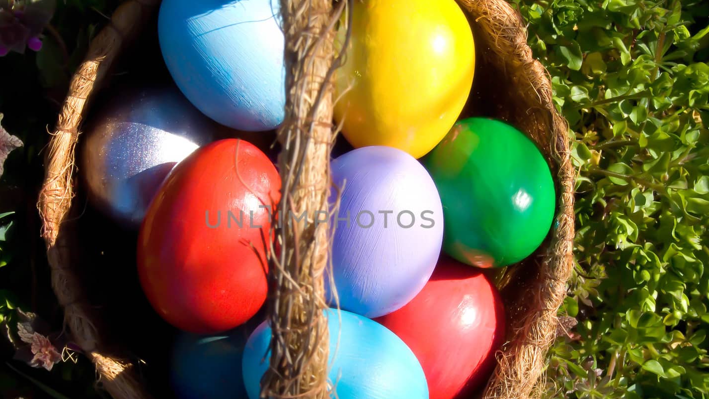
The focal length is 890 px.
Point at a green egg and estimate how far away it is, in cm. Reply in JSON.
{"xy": [491, 192], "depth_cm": 28.5}
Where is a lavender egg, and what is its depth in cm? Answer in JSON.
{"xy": [382, 229], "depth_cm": 27.1}
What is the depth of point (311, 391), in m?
0.223
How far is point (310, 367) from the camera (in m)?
0.223
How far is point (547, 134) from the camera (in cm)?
30.3
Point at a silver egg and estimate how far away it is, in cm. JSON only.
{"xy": [139, 149], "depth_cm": 28.0}
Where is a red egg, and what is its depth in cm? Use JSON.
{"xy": [210, 237], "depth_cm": 26.2}
